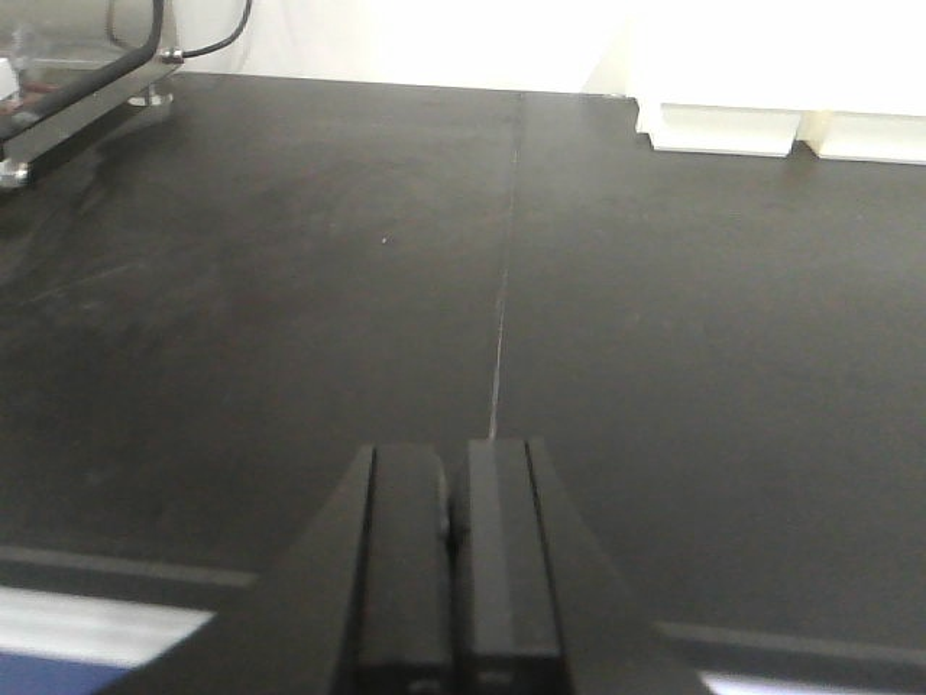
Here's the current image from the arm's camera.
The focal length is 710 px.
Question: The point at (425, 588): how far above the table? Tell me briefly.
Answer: Its height is 17.1 cm.

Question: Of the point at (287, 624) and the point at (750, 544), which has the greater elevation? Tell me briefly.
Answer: The point at (287, 624) is higher.

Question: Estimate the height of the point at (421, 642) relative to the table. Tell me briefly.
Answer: It's 17.3 cm up.

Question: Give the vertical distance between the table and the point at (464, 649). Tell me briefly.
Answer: It's 17.3 cm up.

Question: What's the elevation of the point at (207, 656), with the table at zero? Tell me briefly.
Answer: Its height is 17.9 cm.

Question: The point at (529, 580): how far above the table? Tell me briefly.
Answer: Its height is 17.2 cm.

